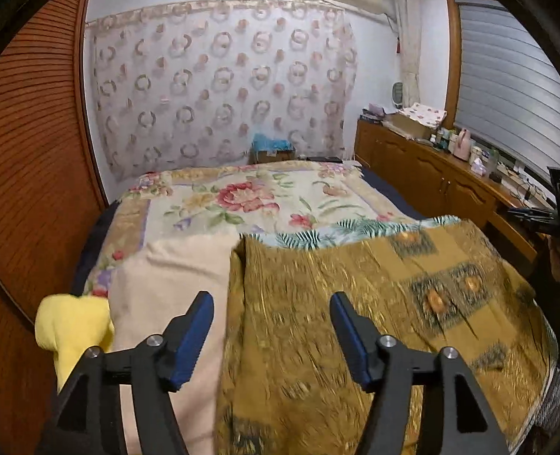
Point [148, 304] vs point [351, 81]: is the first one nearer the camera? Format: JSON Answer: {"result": true}
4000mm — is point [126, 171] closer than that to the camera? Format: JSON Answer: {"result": true}
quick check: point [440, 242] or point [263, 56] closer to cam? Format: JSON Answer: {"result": "point [440, 242]"}
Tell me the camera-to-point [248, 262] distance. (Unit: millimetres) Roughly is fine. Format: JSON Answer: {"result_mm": 232}
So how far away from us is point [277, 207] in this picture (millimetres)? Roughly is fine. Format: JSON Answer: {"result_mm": 932}
